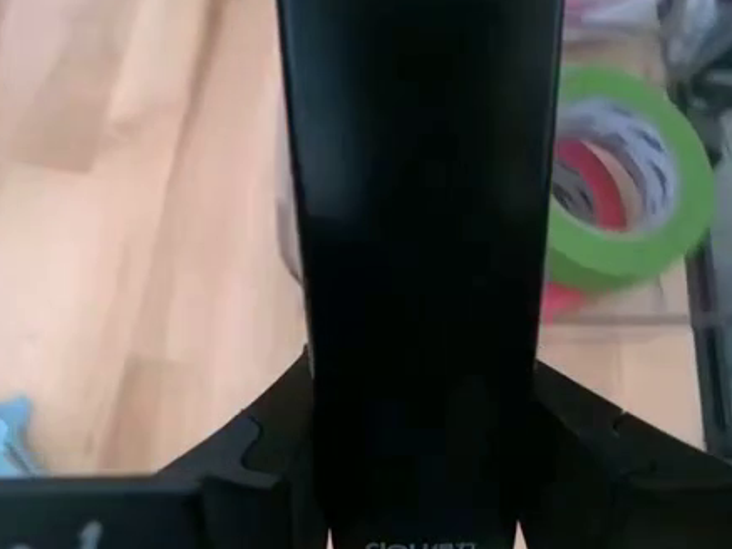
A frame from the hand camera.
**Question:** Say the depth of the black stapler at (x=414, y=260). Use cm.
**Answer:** 7.0

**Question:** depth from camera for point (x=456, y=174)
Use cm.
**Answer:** 6.6

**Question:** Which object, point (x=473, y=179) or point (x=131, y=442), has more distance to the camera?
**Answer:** point (x=131, y=442)

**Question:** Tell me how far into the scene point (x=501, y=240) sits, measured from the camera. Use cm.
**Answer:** 6.9

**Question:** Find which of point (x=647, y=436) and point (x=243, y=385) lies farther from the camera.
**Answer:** point (x=243, y=385)

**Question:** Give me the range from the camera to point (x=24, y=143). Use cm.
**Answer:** 32.4

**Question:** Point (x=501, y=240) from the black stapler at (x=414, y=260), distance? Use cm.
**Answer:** 1.1

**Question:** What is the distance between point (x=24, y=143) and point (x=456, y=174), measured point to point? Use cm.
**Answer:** 34.3

